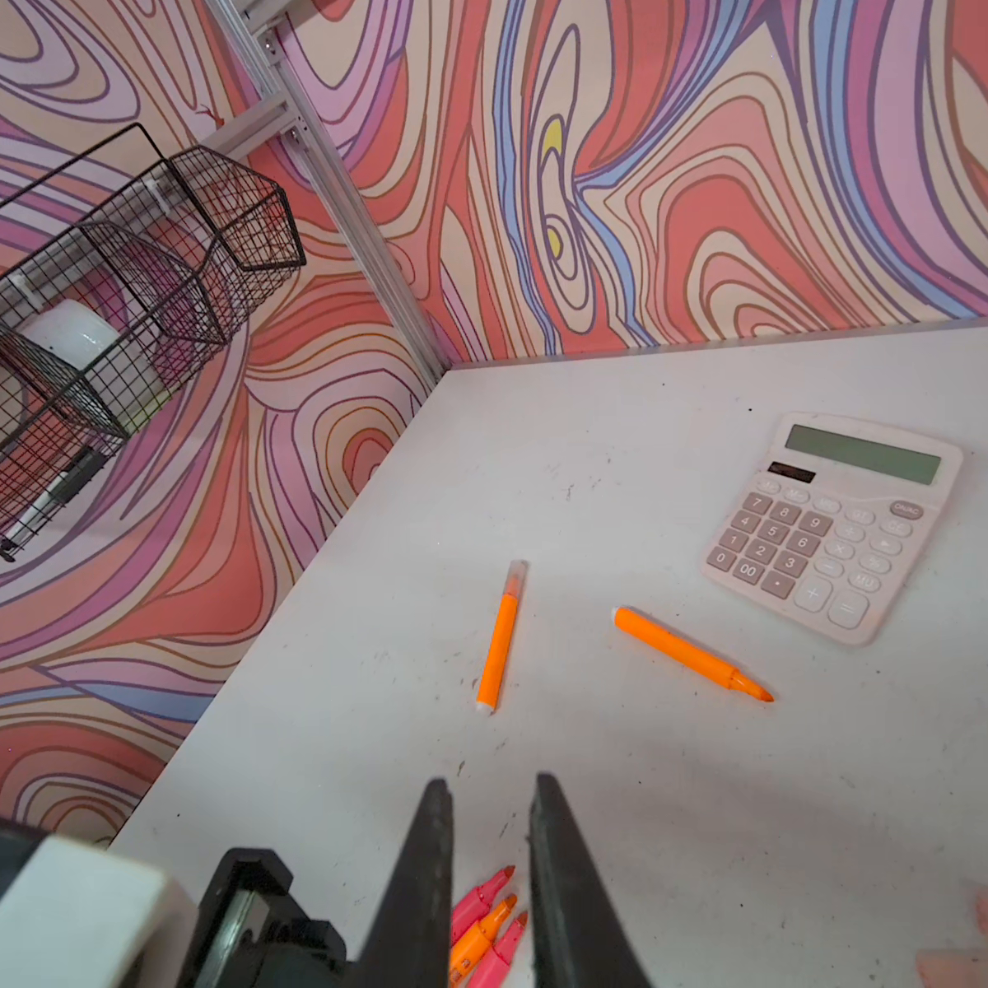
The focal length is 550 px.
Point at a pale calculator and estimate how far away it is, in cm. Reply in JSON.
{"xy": [825, 533], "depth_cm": 38.5}
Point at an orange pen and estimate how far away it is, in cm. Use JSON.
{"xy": [639, 626], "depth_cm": 41.3}
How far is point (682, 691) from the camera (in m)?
0.380
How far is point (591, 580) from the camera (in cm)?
47.5
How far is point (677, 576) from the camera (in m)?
0.440
